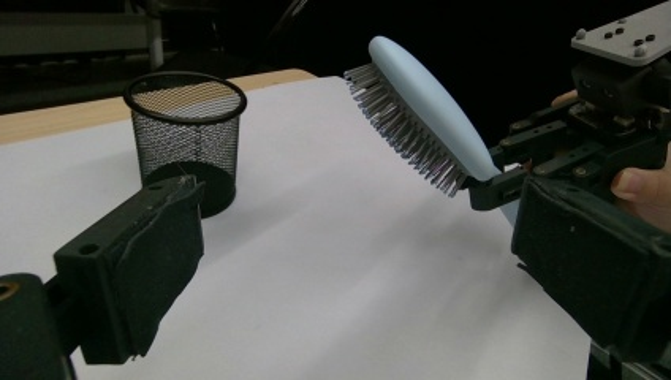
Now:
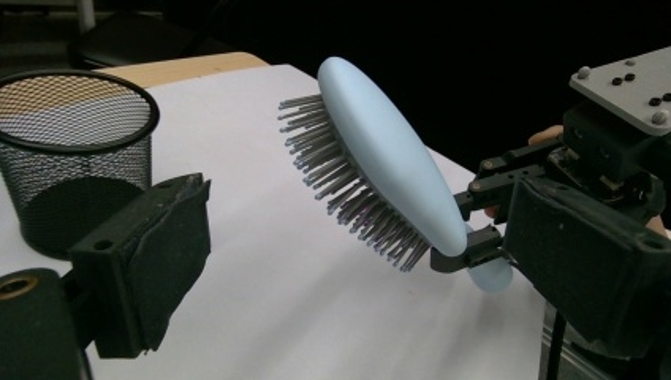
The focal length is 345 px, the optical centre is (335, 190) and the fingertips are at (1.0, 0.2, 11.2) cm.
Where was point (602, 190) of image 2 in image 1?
[615, 127]
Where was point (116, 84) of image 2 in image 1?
[211, 84]
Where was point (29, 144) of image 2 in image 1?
[155, 115]
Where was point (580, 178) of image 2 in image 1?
[596, 122]
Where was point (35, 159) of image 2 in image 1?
[161, 127]
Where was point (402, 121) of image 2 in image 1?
[431, 76]
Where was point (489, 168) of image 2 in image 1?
[517, 128]
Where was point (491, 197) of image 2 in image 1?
[520, 151]
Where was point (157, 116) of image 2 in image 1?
[245, 101]
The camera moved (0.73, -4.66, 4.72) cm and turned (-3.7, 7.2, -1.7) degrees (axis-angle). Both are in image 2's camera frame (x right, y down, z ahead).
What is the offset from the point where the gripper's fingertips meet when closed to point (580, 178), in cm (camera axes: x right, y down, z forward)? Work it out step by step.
Match in image 1: (596, 122)
Lens distortion: small
With the camera's turn undone = (596, 122) rotated by (3.7, -7.2, 1.7) degrees = (538, 112)
Disparity in y = 112 - 178 = -66 px
Pixels from centre = 112 - 190 = -78 px
Depth = (focal length * move down - pixels from centre * move ahead) / disparity = (345 * (-4.66) - (-78) * 4.72) / (-66) = (-1607.7 - (-368.16)) / (-66) = -1239.54 / (-66) = 18.8 cm
Right of the camera: about 13.5 cm
Down from the camera: about -0.7 cm
Offset = (right, down, depth) - fingertips = (13.5, -0.7, 18.8) - (1.0, 0.2, 11.2) = (12.5, -0.9, 7.6) cm
Between the fingers? no
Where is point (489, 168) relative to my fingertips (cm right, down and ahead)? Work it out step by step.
Match in image 1: (517, 128)
Lens distortion: small
With the camera's turn undone = (517, 128) rotated by (3.7, -7.2, 1.7) degrees = (469, 113)
Disparity in y = 113 - 168 = -55 px
Pixels from centre = 113 - 190 = -77 px
Depth = (focal length * move down - pixels from centre * move ahead) / disparity = (345 * (-4.66) - (-77) * 4.72) / (-55) = (-1607.7 - (-363.44)) / (-55) = -1244.26 / (-55) = 22.6 cm
Right of the camera = (x - centre x) * depth / focal length = (489 - 335) * 22.6 / 345 = 10.1 cm
Down from the camera = (y - centre y) * depth / focal length = (168 - 190) * 22.6 / 345 = -1.4 cm
Offset = (right, down, depth) - fingertips = (10.1, -1.4, 22.6) - (1.0, 0.2, 11.2) = (9.1, -1.6, 11.4) cm
Between the fingers? no
